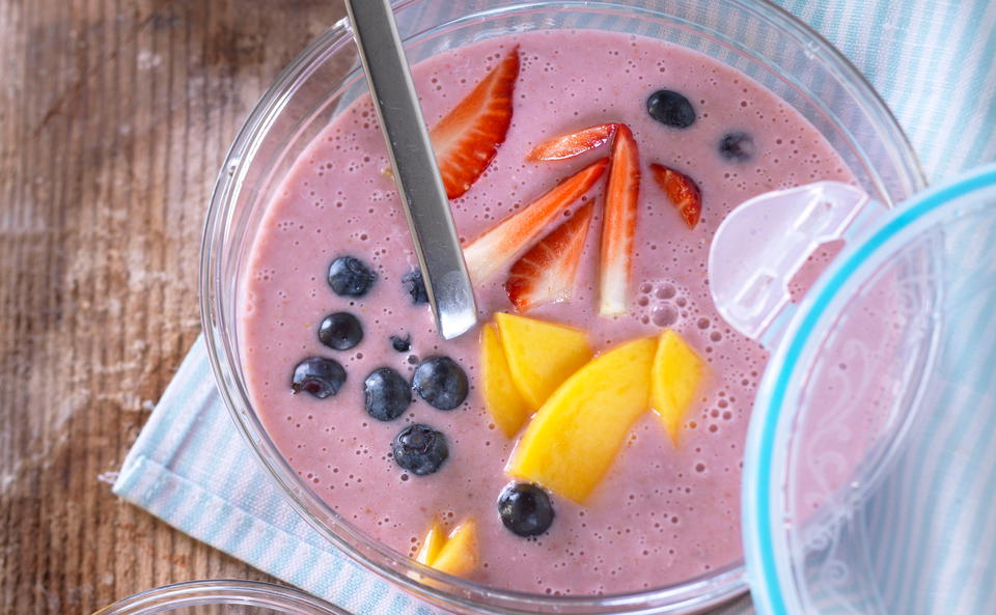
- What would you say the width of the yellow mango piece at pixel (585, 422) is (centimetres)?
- Close to 1.8 cm.
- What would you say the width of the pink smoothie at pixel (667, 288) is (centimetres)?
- Close to 13.0 cm.
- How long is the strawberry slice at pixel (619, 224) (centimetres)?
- Best guess, 4.1 cm.
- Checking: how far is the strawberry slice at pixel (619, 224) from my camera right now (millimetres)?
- It's roughly 398 mm from the lens.
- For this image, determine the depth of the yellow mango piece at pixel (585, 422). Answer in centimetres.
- Roughly 38.7 cm from the viewpoint.
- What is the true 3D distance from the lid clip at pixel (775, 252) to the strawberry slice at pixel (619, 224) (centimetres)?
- Straight line: 3.8 cm.
